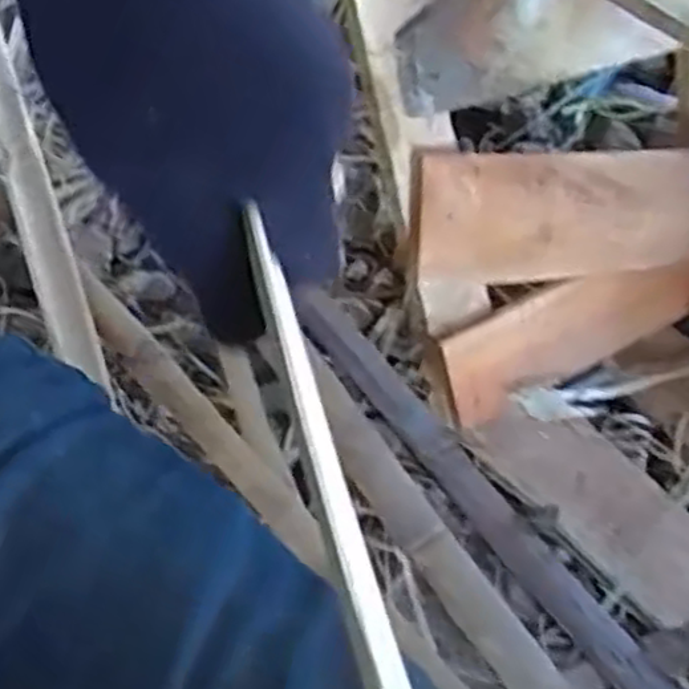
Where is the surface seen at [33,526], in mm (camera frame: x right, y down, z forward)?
(-98, 58, 268)

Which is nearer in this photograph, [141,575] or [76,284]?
[141,575]

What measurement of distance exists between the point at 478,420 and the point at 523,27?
24.9 cm

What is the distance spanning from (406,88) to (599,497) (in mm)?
290

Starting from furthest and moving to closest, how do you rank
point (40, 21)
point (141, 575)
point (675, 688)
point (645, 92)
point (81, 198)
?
point (645, 92)
point (81, 198)
point (675, 688)
point (141, 575)
point (40, 21)

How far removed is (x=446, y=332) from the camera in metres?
0.566

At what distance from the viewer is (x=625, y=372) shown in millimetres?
632

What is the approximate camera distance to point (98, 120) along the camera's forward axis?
0.217 meters

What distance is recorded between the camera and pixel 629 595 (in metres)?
0.540

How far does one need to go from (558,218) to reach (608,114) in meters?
0.266

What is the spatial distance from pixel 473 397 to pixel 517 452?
49 millimetres

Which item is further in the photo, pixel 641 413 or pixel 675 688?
pixel 641 413

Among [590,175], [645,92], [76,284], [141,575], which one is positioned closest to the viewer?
[141,575]

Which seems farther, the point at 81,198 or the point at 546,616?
the point at 81,198

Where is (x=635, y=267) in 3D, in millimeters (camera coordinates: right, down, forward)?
(199, -53, 620)

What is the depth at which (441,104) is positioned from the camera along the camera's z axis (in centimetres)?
53.7

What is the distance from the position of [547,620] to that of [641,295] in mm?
238

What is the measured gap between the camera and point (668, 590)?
0.550 metres

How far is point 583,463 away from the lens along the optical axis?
1.956 ft

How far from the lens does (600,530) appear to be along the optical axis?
0.574 m

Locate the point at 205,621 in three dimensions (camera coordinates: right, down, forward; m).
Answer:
(-0.039, 0.078, 0.242)

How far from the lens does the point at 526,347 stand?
0.597 meters

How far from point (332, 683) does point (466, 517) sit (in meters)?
0.365
